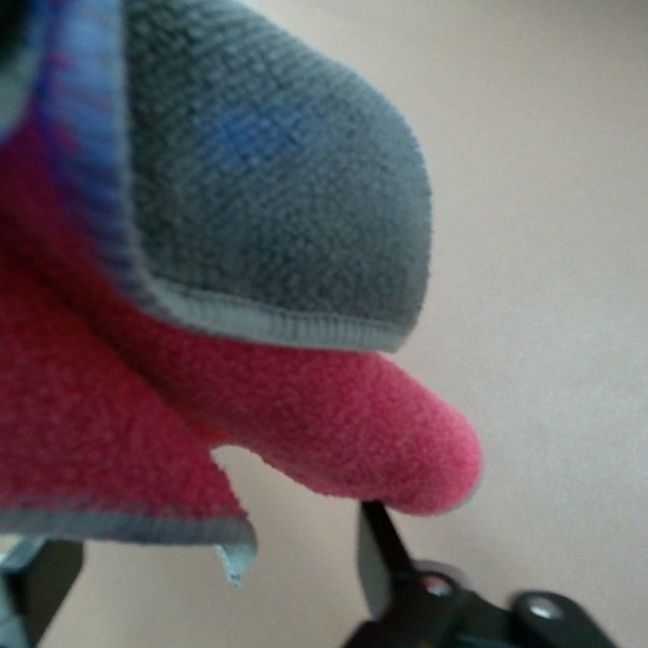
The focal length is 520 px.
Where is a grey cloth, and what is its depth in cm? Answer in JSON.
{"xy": [280, 185], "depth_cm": 7.9}
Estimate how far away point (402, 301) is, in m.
0.10
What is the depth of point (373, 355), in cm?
11.0
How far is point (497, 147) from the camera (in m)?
0.49
